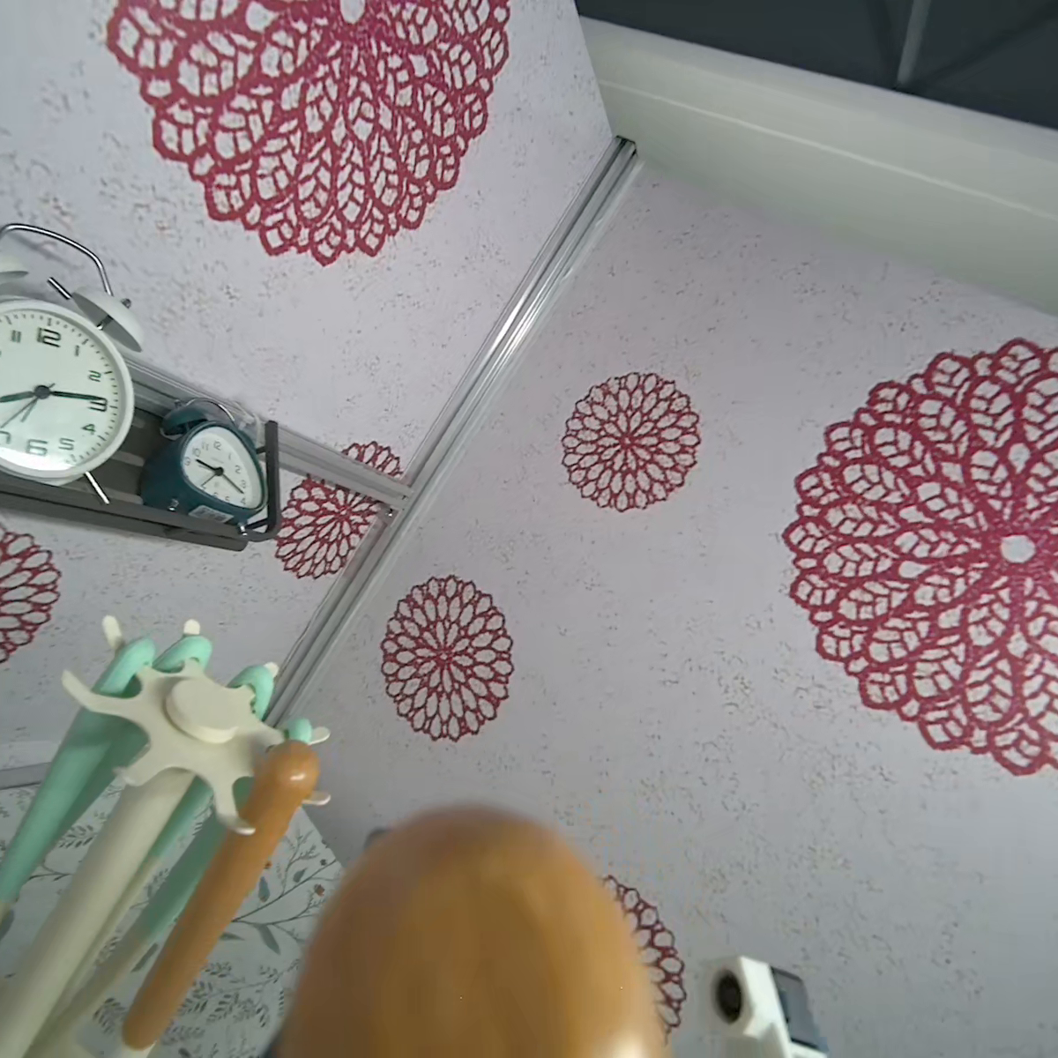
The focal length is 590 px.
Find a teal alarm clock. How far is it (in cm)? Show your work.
Position in the image: (201, 479)
Endpoints: (158, 451), (264, 476)
Span in the image = √((264 − 158)² + (476 − 451)²) = 109 px
Real span ≈ 8.6 cm
Depth = focal length × real span ÷ span in the image = 590 × 8.6 ÷ 109 = 46.6 cm
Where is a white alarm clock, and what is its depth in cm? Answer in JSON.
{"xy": [18, 368], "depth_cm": 34.5}
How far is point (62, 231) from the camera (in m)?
0.399
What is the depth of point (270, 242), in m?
0.507
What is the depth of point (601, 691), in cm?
70.8
